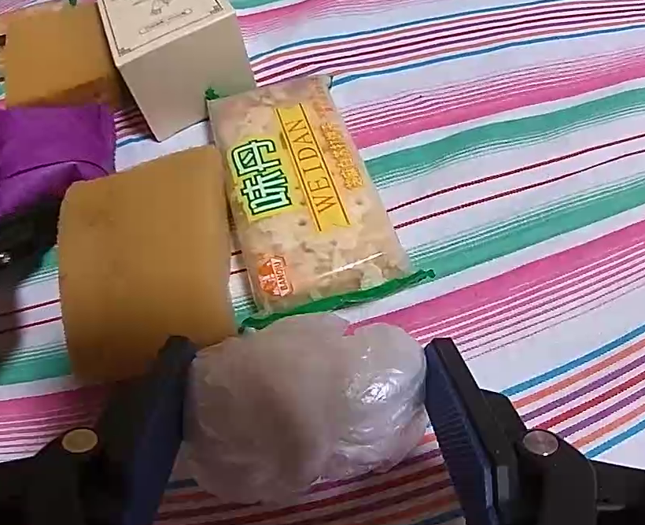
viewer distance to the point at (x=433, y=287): 164 mm
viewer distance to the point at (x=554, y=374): 146 mm
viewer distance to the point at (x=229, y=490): 108 mm
